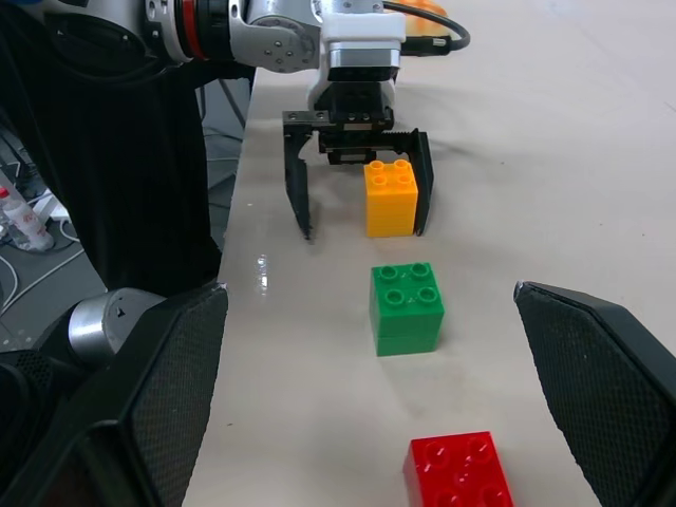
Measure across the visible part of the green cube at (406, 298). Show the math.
Real size ≈ 4.5 cm
Edges: (403, 264), (411, 353)
Size in pixels = √((411 - 403)² + (353 - 264)²) = 89 px
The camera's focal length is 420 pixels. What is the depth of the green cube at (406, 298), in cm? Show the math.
Distance = focal length · real size / size in pixels = 420 · 4.5 / 89 = 21.2 cm
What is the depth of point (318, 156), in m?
0.333
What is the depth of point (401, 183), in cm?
25.0
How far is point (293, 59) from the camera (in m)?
0.280
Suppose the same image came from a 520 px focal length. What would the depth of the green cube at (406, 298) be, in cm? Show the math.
Distance = focal length · real size / size in pixels = 520 · 4.5 / 89 = 26.3 cm
